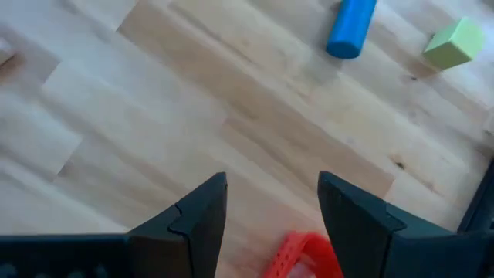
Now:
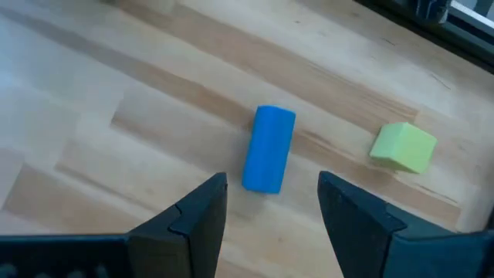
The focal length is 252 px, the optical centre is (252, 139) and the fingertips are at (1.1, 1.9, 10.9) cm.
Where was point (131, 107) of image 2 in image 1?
out of view
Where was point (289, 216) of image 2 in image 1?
[358, 90]
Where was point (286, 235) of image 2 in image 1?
[353, 106]
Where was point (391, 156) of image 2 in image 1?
[450, 40]
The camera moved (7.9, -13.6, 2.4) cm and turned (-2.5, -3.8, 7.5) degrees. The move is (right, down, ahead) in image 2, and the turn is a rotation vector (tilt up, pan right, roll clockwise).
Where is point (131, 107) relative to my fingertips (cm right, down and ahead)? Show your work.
Match in image 1: out of view, so can't triangulate
Depth ~ 19.9 cm
Right of the camera = (x - centre x) * depth / focal length = (131 - 252) * 19.9 / 252 = -9.6 cm
Down from the camera = (y - centre y) * depth / focal length = (107 - 139) * 19.9 / 252 = -2.5 cm
From the fingertips = (right, down, depth) - fingertips = (-9.6, -2.5, 19.9) - (1.1, 1.9, 10.9) = (-10.7, -4.4, 9.0) cm
If I closed now, would that point be between the fingertips? no
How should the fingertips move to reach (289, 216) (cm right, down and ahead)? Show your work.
Match in image 1: (358, 90)
Lens distortion: small
Corrected for the turn = (358, 90) rotated by (2.5, 3.8, -7.5) degrees = (371, 62)
Parallax in y = 62 - 216 = -154 px
Pixels from centre = 62 - 139 = -77 px
Depth = (focal length * move down - pixels from centre * move ahead) / parallax = (252 * (-13.6) - (-77) * 2.4) / (-154) = (-3427.2 - (-184.8)) / (-154) = -3242.4 / (-154) = 21.1 cm
Right of the camera = (x - centre x) * depth / focal length = (289 - 252) * 21.1 / 252 = 3.1 cm
Down from the camera = (y - centre y) * depth / focal length = (216 - 139) * 21.1 / 252 = 6.4 cm
From the fingertips = (right, down, depth) - fingertips = (3.1, 6.4, 21.1) - (1.1, 1.9, 10.9) = (2.0, 4.5, 10.2) cm
If I closed now, would that point be between the fingertips? no
